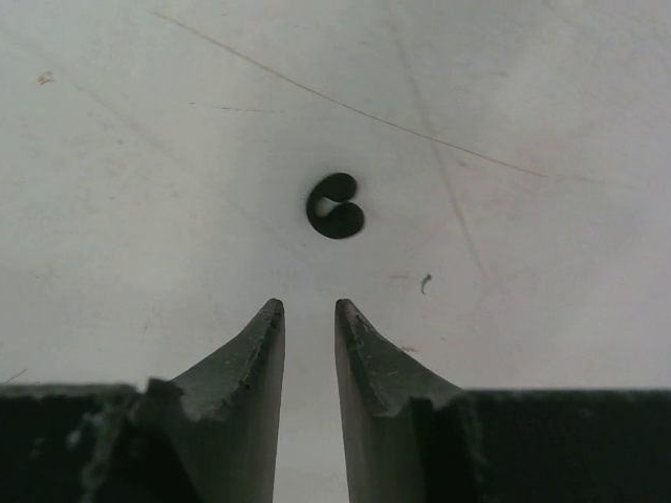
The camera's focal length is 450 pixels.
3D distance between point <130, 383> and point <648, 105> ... 28.0 centimeters
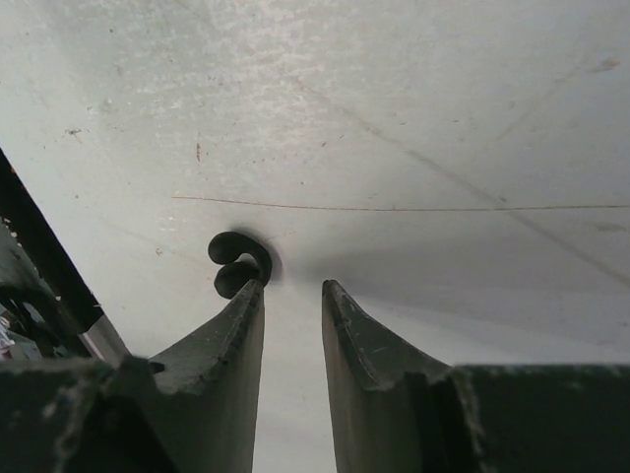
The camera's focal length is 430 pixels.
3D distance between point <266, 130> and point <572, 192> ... 8.2 centimeters
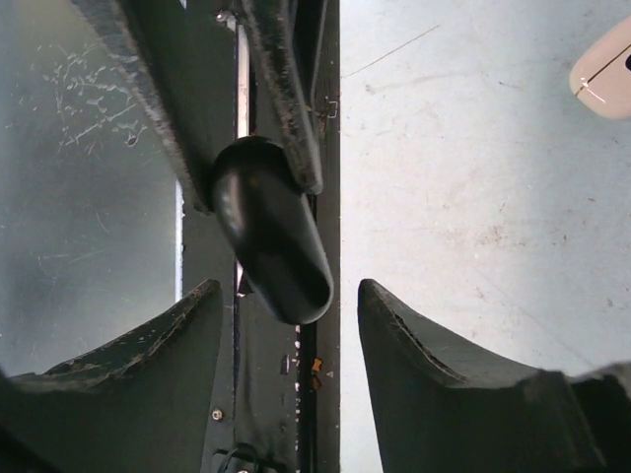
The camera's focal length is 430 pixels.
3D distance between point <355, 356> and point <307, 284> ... 21.3 centimeters
